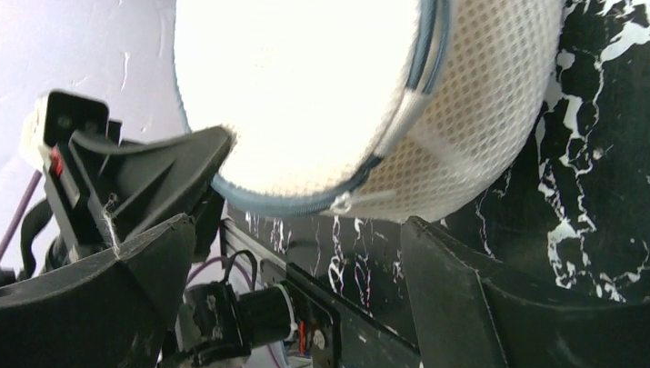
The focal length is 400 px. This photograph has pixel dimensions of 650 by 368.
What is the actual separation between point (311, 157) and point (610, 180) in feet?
0.41

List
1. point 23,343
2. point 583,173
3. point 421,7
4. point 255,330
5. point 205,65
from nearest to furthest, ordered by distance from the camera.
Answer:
point 23,343 < point 421,7 < point 583,173 < point 205,65 < point 255,330

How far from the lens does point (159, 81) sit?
25.07 inches

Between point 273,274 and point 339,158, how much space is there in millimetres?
399

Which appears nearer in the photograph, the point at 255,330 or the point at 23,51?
the point at 255,330

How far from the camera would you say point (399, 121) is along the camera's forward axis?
0.401 feet

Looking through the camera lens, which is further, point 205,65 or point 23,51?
point 23,51

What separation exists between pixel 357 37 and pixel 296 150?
0.05 m

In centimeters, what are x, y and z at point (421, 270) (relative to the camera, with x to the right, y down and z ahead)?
(2.9, 2.6, 12.0)

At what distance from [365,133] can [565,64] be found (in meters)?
0.11

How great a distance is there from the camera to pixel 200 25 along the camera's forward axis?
199 millimetres

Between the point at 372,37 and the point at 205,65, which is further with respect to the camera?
the point at 205,65

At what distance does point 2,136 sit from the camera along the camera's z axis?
54.6 centimetres

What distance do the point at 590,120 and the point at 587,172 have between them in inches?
0.87

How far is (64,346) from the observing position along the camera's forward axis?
0.226 ft

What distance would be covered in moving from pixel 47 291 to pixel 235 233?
1.999 feet

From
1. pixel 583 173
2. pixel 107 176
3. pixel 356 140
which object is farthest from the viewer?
pixel 107 176

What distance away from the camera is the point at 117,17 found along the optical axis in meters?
0.60

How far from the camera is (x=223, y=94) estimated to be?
0.637 feet

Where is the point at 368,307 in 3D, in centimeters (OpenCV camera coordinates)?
(3.6, 10.4, 33.3)

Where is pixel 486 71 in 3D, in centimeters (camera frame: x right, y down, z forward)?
(5.6, -3.9, 13.7)

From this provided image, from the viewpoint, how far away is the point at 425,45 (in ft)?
0.37

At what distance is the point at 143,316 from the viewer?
0.10 metres
